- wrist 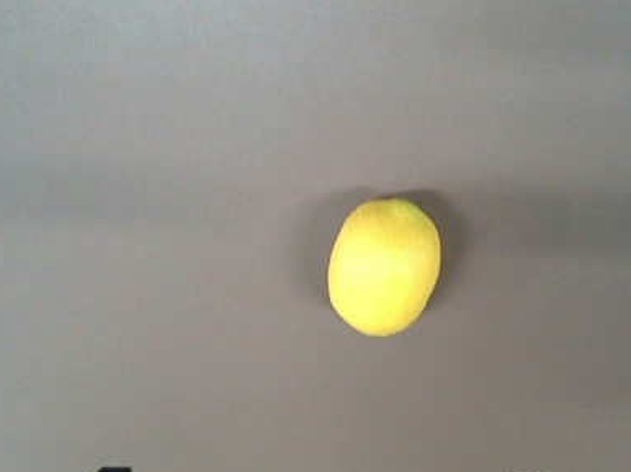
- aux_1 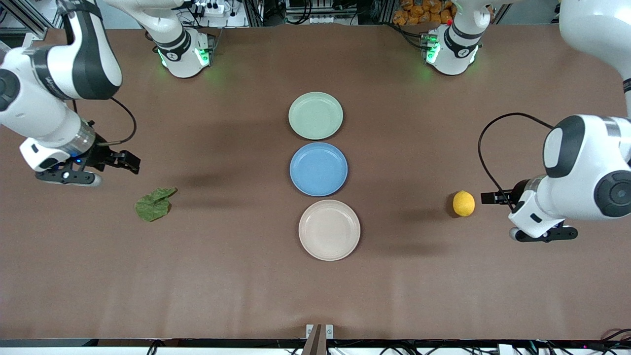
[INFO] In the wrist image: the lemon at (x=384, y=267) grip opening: 6.4 centimetres
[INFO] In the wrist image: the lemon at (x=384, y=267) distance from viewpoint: 34.3 centimetres
